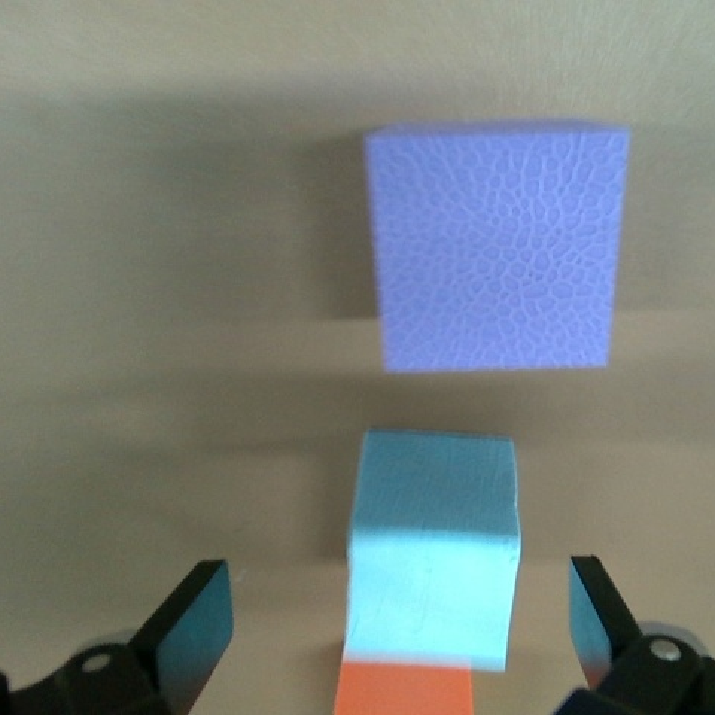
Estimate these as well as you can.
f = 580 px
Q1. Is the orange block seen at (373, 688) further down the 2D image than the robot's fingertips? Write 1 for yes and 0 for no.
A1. 1

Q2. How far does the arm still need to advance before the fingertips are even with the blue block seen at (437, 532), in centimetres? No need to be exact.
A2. 3

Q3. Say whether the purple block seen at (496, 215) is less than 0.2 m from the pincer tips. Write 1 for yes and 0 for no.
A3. 1

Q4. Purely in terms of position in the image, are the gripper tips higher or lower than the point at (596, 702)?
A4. higher

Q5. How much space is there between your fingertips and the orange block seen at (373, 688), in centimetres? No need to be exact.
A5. 14

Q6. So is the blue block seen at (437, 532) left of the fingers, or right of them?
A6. right

